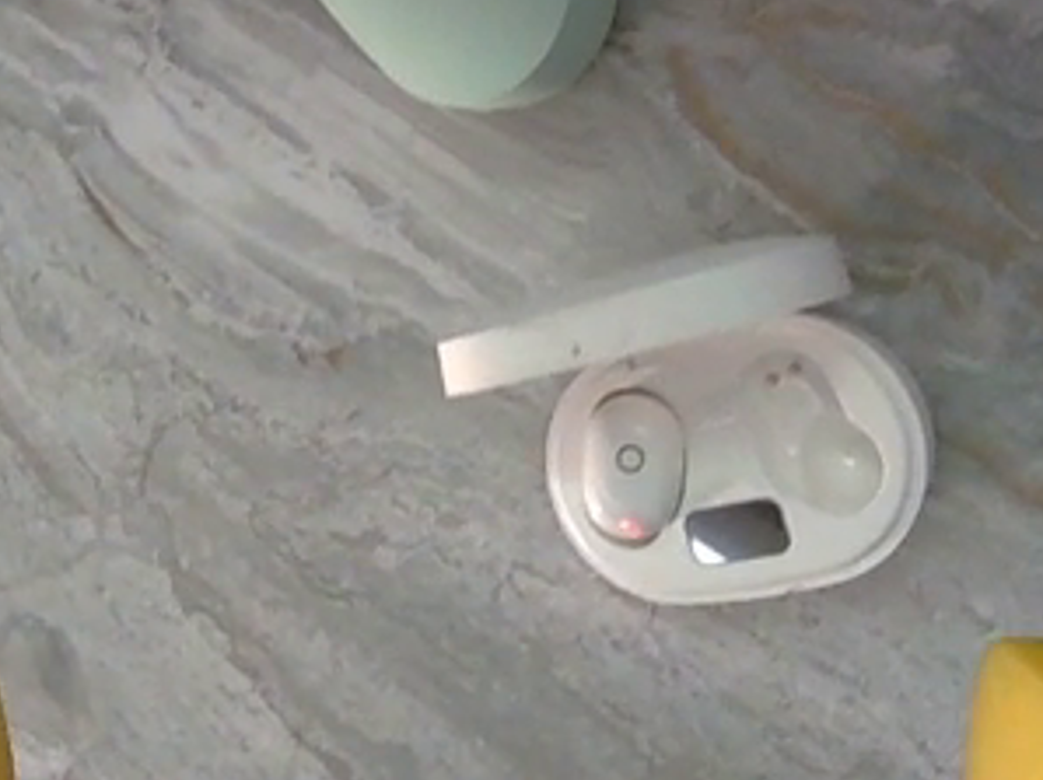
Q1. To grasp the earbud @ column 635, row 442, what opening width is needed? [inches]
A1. Around 0.6 inches.

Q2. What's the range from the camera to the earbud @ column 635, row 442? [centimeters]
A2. Around 20.3 centimeters.

